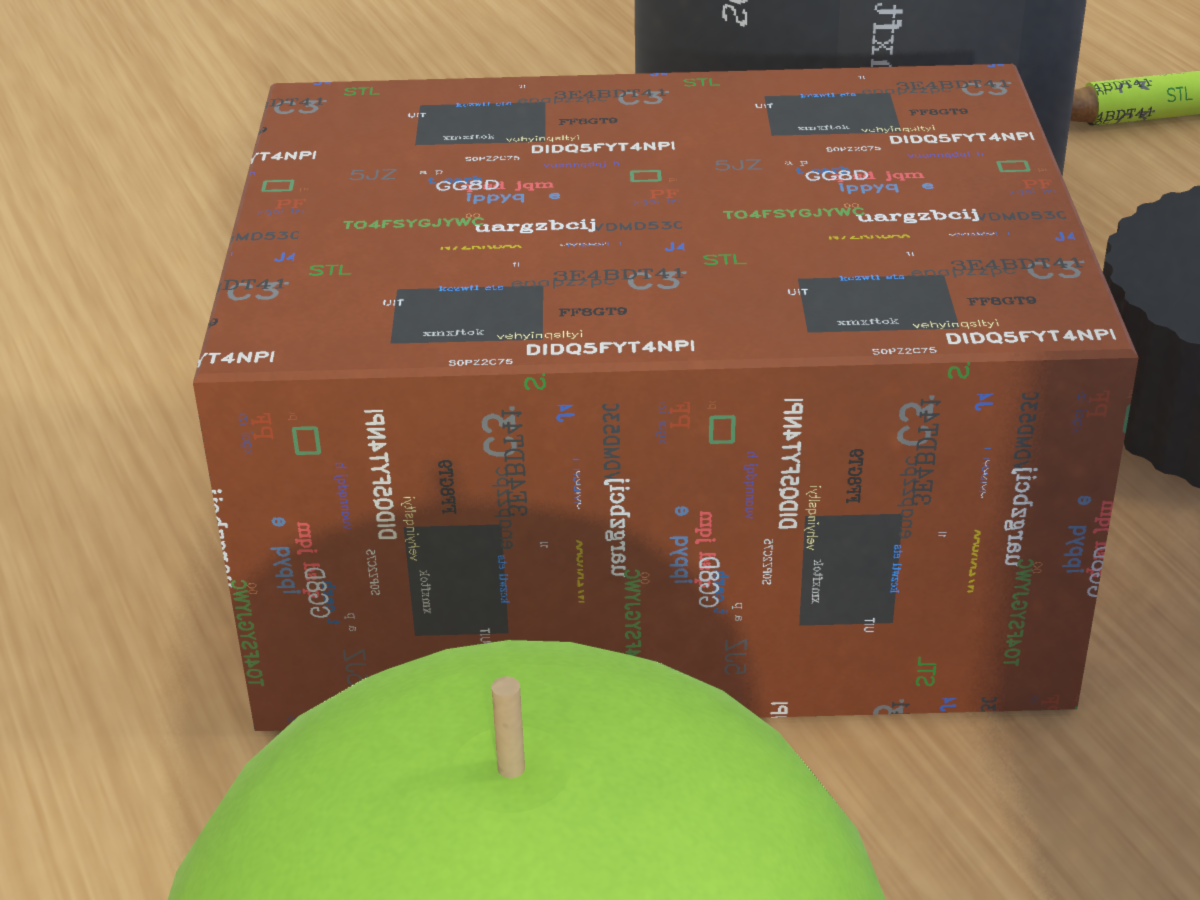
How far does the camera sit from the box located at (667, 386)?
A. 486 mm
B. 122 mm
C. 244 mm
D. 968 mm
-> C.
Depth reading at the point at (926, 261)?
A. 435 mm
B. 260 mm
C. 156 mm
-> B.
Estimate the distance that separates the box located at (667, 386) and the point at (926, 261).
A. 87 mm
B. 42 mm
C. 20 mm
D. 180 mm
-> B.
